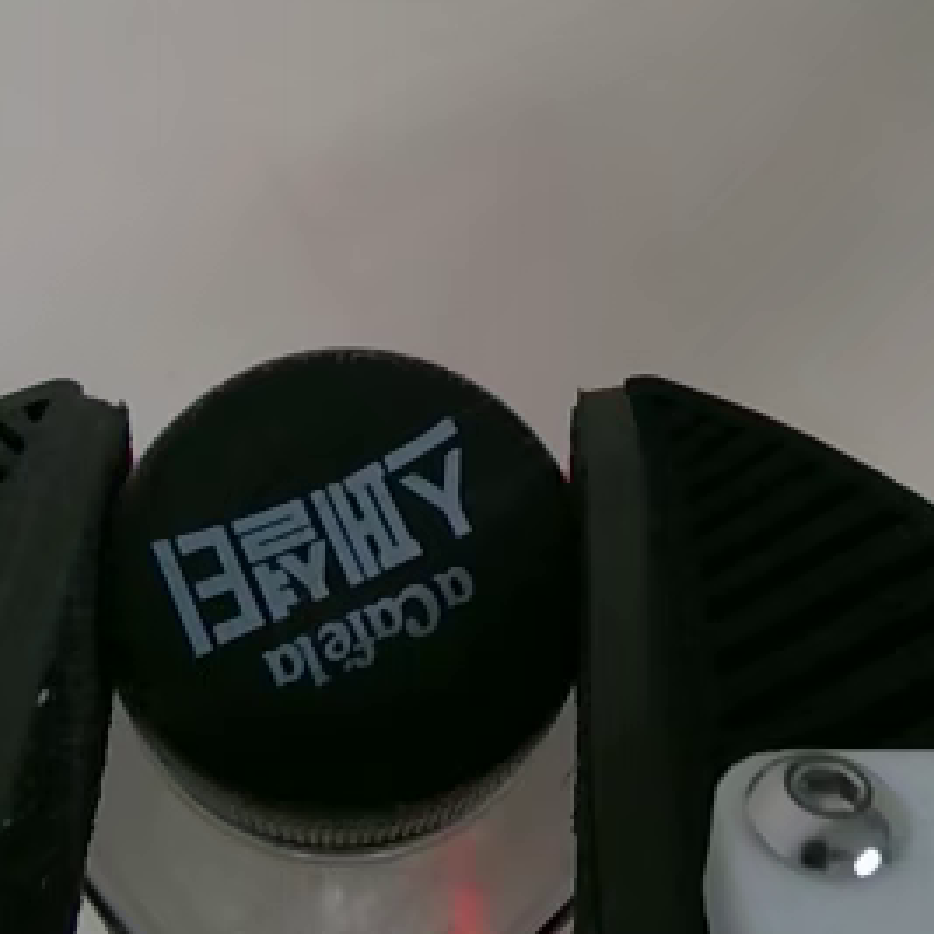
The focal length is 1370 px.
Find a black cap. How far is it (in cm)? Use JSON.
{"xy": [344, 561], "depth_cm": 10.8}
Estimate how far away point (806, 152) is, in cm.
35.9
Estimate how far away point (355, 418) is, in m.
0.12
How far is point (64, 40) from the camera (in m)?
0.36
